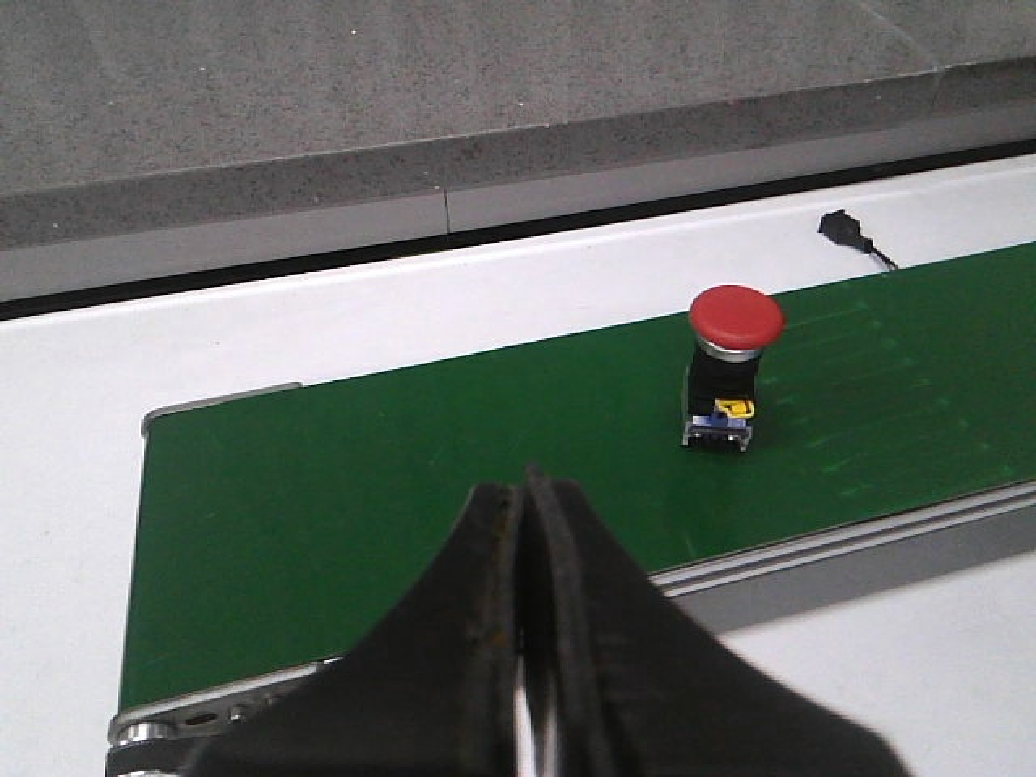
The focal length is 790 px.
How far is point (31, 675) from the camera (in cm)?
38.0
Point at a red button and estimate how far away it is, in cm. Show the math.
Pixel: (735, 316)
Edge pixels: (690, 317), (784, 317)
Apparent size = 784 - 690 = 94 px
Real size ~ 3.7 cm
Distance from the camera = focal length * real size / apparent size = 790 * 3.7 / 94 = 31.1 cm
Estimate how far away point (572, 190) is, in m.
0.60
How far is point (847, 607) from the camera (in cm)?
39.0
